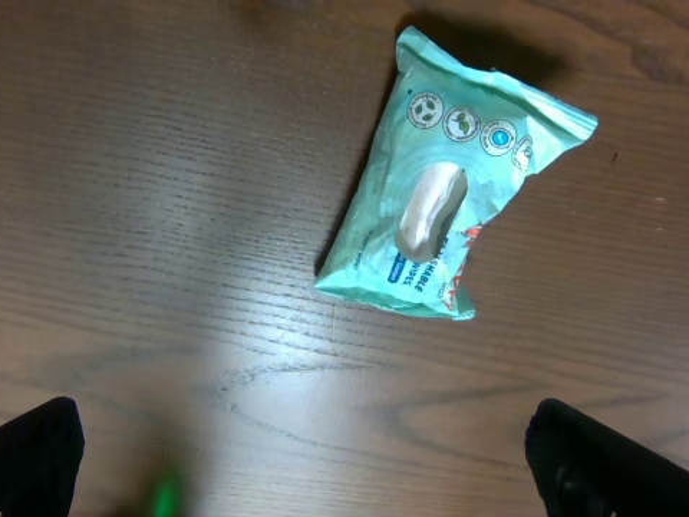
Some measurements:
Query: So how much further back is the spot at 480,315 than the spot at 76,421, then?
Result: 18.6cm
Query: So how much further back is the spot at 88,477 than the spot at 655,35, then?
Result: 9.3cm
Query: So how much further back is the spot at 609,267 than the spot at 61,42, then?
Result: 8.6cm
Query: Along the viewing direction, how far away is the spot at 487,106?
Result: 18.6cm
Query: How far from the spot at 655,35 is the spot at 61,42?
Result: 25.6cm
